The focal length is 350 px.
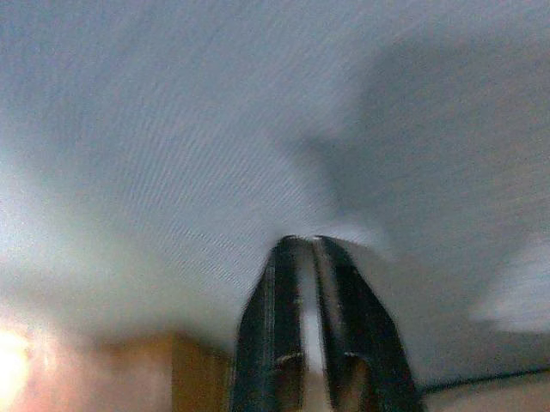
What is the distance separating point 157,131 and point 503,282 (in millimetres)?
111

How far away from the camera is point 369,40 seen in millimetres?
65

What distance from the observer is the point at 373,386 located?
0.063 metres

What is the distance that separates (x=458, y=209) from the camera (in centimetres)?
8.8

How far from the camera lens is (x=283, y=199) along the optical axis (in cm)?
9.5

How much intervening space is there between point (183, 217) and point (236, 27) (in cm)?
5.8

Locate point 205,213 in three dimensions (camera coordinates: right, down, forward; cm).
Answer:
(-2.0, 0.3, 10.2)

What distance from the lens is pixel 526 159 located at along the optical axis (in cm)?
7.4

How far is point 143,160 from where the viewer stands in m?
0.088

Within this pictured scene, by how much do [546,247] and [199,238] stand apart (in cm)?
9.9

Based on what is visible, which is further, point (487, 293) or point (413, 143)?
point (487, 293)

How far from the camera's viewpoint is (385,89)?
7.0cm

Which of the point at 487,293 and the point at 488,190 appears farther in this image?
the point at 487,293

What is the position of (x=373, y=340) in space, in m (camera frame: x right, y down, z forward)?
(0.020, 0.028, 0.070)

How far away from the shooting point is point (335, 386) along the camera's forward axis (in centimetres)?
7.1

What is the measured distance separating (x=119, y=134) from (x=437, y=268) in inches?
3.88

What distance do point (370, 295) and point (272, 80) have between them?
0.172ft

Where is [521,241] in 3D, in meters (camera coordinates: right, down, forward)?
(0.066, 0.011, 0.093)

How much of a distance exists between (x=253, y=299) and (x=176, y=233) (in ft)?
0.150

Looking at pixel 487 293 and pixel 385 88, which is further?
pixel 487 293

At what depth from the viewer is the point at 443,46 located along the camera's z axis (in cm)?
6.4
